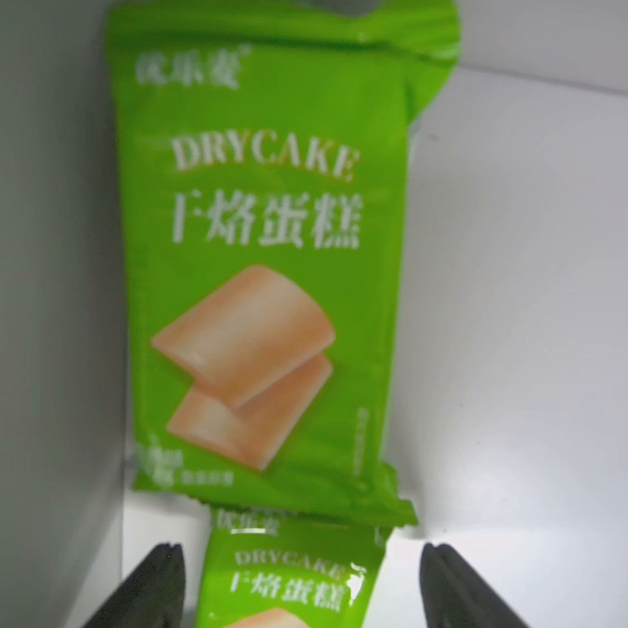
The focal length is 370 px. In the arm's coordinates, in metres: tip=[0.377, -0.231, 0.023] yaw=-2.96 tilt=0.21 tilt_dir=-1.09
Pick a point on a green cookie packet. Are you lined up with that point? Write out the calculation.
Green cookie packet: pixel (290, 591)
Going straight down, the gripper lands at: (287, 547)
Gap right in the picture ~ 0.002 m
Gap up in the picture ~ -0.001 m
Picture right, in the arm's axes = (cos(yaw), sin(yaw)) = (cos(-2.96), sin(-2.96)) = (-0.984, -0.181)
Picture up, in the arm's axes = (-sin(yaw), cos(yaw)) = (0.181, -0.984)
Move = gap right * picture right + gap up * picture up = 0.002 * (-0.984, -0.181) + (-0.001) * (0.181, -0.984) = (-0.002, 0.001) m
Goal = tip + move = (0.377, -0.231) + (-0.002, 0.001) = (0.375, -0.230) m
Length of the move = sqrt((-0.002)**2 + 0.001**2) = 0.002 m
Lined up (within 0.02 m)? 0.002 < 0.02, so yes
